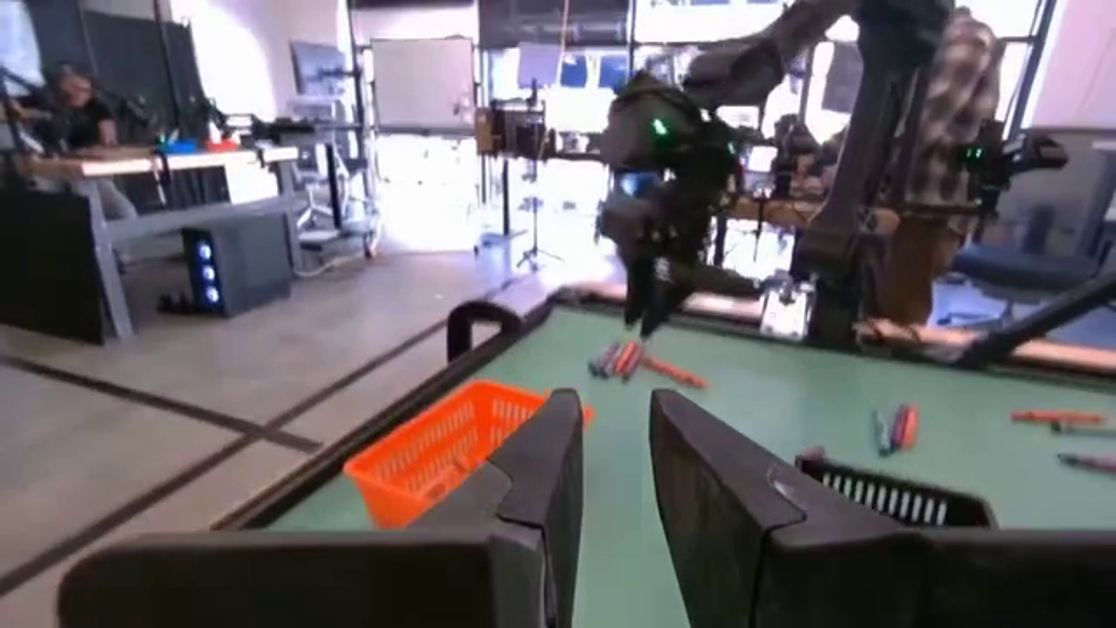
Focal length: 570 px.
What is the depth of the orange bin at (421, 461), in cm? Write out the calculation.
Real size ≈ 15.6 cm
Opposite edges: (364, 501), (529, 393)
Size in pixels = sqrt((529 - 364)^2 + (501 - 393)^2) = 197 px
Distance = focal length * real size / size in pixels = 570 * 15.6 / 197 = 45.1 cm
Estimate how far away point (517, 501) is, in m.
0.064
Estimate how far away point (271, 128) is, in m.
3.129
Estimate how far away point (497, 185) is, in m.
3.831
